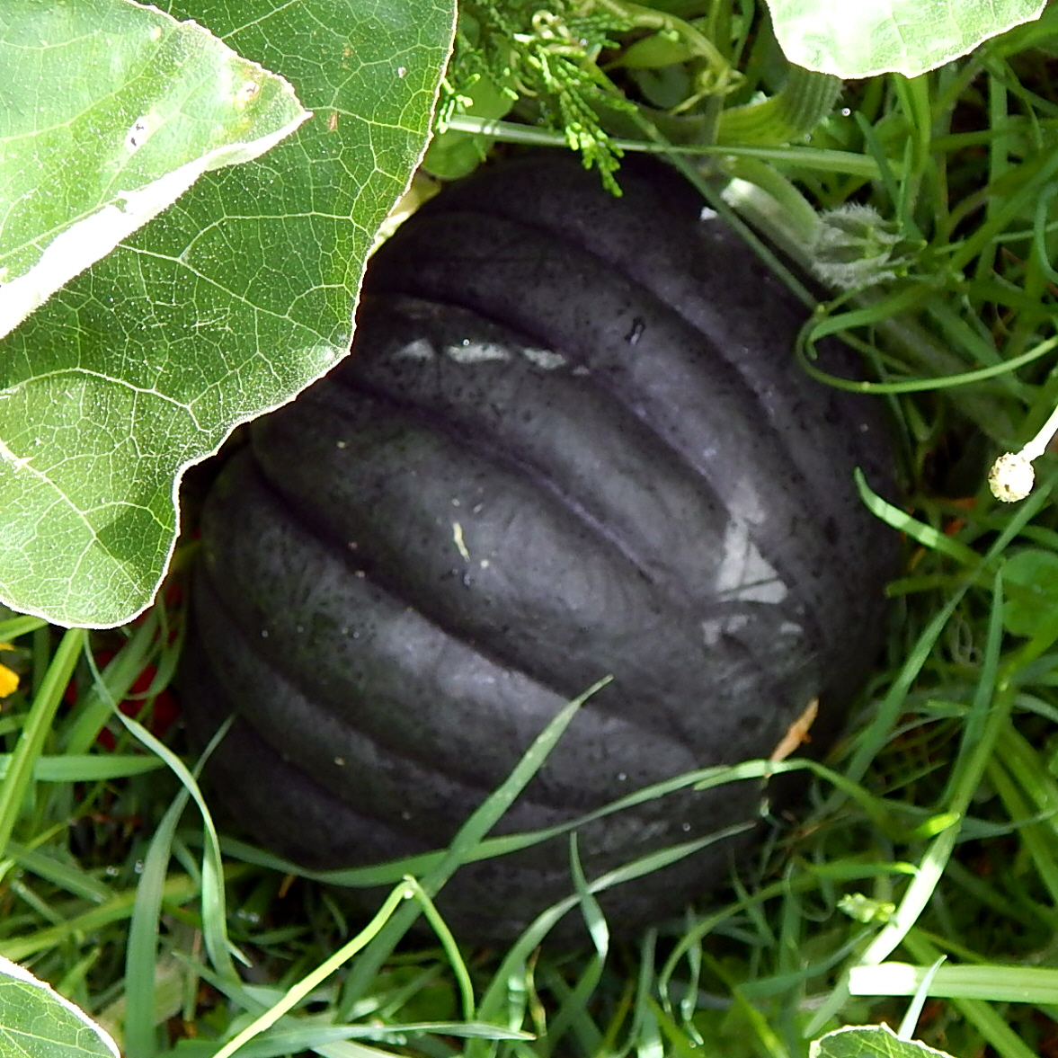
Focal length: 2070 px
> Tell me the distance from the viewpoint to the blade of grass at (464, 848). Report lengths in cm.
58.5cm
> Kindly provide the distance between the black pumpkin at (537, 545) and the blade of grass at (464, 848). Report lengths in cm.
9.0cm
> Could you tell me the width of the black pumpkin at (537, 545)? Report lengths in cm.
21.3cm
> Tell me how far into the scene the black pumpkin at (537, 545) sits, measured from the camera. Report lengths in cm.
56.7cm
